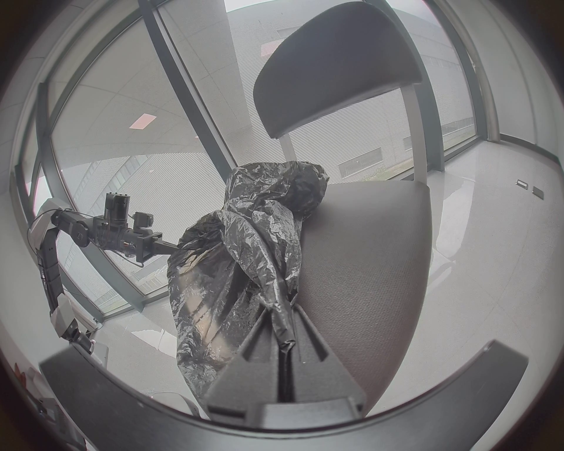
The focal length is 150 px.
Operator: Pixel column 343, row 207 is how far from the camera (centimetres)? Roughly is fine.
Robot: It's 23 centimetres away.
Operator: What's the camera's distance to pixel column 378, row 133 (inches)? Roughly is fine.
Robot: 32 inches, roughly.
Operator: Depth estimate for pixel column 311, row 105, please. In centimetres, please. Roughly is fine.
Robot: Close to 26 centimetres.
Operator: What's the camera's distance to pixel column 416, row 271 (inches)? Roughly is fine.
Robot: Somewhere near 4 inches.
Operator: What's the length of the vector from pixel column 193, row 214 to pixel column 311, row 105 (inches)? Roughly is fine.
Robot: About 36 inches.
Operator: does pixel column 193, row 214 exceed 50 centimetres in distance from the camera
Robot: yes
